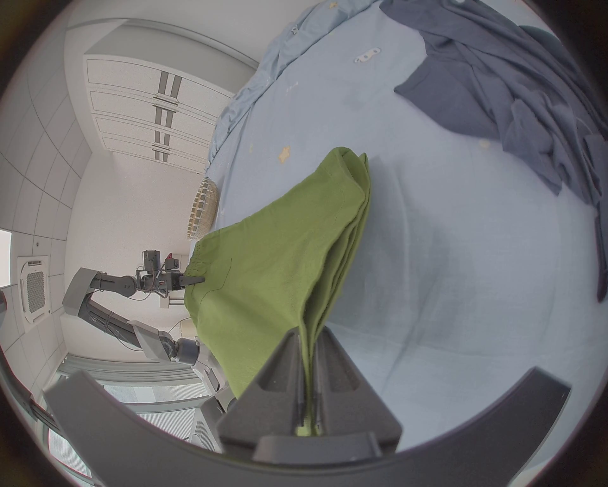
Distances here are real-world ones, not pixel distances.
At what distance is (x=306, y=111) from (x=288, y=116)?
7.0 cm

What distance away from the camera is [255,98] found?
53.8 cm

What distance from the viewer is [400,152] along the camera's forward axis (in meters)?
0.13

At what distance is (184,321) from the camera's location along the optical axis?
8.758ft

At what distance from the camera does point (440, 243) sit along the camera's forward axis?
10.2 centimetres

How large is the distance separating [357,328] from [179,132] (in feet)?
7.13

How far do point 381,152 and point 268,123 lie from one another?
1.204ft

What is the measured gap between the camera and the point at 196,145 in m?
1.53

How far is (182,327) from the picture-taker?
8.490 ft

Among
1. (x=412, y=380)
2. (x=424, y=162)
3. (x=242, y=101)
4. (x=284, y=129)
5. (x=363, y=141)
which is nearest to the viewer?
(x=412, y=380)

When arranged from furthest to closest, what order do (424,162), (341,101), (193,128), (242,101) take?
(193,128), (242,101), (341,101), (424,162)

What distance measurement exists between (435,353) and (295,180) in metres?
0.26

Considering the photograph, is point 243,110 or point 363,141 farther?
point 243,110

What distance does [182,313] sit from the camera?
280.8cm

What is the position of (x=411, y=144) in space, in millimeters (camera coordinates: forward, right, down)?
(123, 103, -94)

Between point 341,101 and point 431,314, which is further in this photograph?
point 341,101

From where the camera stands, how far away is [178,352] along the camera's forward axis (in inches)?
14.58

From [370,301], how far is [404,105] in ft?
0.68

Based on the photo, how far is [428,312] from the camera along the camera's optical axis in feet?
0.33

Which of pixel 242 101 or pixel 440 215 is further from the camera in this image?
pixel 242 101

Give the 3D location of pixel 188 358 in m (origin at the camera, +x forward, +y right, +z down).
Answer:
(0.380, -0.356, 0.351)

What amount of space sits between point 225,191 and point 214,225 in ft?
0.44

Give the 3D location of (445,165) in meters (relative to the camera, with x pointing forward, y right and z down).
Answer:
(0.100, 0.118, -0.065)
